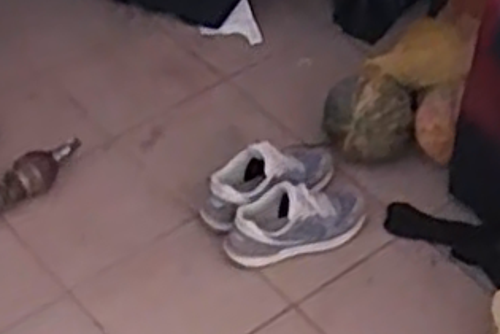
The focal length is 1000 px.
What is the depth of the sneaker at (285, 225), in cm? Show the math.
Opposite edges: (223, 240), (365, 202)
True size across the line of sight ≈ 28.4 cm
Size in pixels = √((365 − 223)² + (240 − 202)²) = 147 px
Distance from the camera = focal length × true size ÷ size in pixels = 1000 × 28.4 ÷ 147 = 193.2 cm
